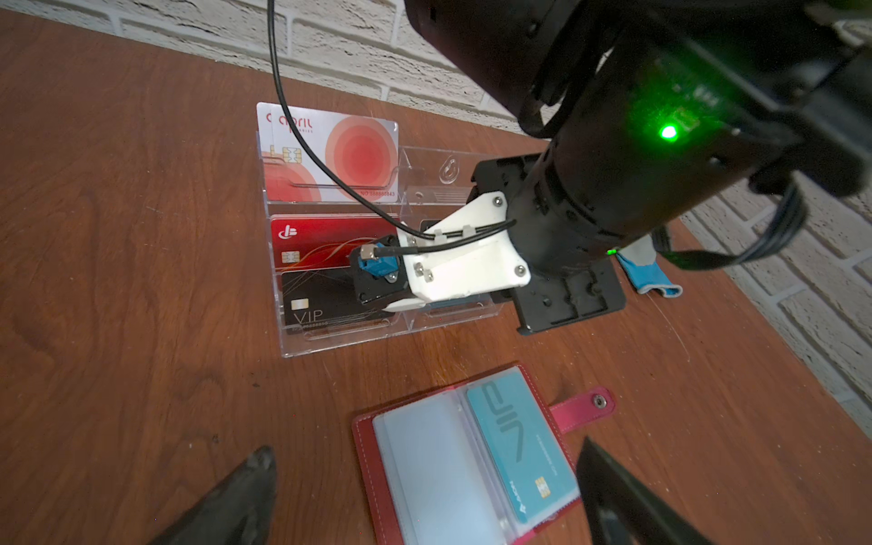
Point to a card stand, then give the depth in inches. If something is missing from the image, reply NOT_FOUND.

<329, 340>, 9.2 in

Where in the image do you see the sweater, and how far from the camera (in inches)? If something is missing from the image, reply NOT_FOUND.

NOT_FOUND

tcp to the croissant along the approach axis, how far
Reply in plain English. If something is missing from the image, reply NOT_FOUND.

NOT_FOUND

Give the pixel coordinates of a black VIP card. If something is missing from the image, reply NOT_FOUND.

<316, 307>

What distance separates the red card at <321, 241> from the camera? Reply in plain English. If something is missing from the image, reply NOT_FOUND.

8.2 in from the camera.

